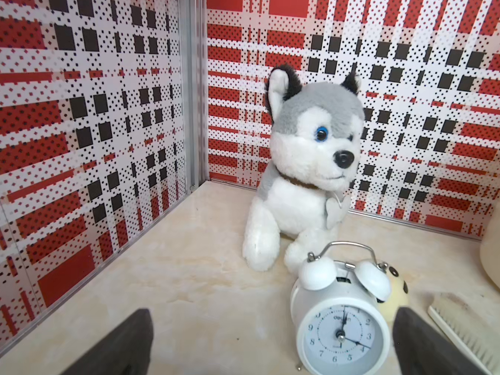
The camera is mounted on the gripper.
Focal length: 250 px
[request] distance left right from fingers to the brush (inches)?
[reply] Right 8.9 in.
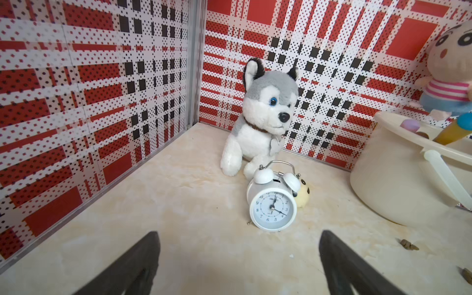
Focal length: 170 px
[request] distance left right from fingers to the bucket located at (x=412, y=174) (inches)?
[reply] Right 12.6 in.
